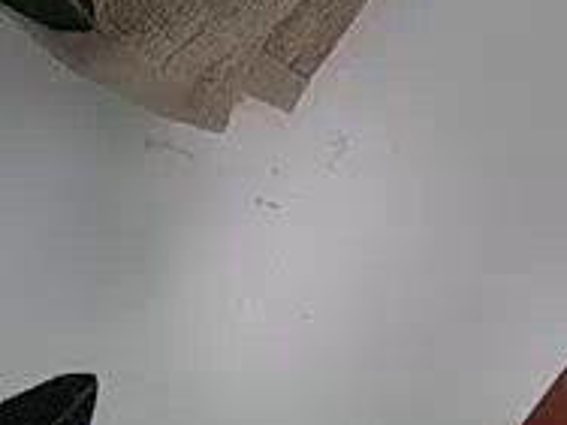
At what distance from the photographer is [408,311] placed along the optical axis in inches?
13.17

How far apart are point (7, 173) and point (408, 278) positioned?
0.613 ft

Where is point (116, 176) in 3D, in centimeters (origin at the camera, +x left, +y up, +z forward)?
(5.9, 1.3, 24.2)

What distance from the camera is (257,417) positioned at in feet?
1.063

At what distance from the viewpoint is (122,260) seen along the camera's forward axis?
10.16 inches

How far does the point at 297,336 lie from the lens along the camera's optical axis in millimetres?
311

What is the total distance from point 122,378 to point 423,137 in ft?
0.540

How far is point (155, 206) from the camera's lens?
25.4cm

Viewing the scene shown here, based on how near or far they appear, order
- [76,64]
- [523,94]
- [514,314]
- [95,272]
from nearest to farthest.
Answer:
1. [76,64]
2. [95,272]
3. [523,94]
4. [514,314]

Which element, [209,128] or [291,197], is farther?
[291,197]

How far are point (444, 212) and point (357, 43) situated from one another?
3.98 inches

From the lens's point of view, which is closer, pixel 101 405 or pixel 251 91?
pixel 251 91

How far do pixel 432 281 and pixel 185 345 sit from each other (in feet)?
0.420

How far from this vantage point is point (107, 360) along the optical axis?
0.904 ft

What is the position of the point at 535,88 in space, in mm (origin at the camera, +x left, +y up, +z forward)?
(-120, 59, 300)

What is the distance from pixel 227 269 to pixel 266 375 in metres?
0.066

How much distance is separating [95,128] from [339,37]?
0.303ft

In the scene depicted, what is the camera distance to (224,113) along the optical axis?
0.237m

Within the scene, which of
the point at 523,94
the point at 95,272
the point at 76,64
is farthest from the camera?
the point at 523,94

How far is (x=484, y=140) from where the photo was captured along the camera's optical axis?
30.2 cm

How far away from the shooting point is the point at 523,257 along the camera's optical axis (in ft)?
1.161

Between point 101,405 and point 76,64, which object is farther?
point 101,405

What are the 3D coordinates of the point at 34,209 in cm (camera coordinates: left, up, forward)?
(8.5, 0.1, 23.6)
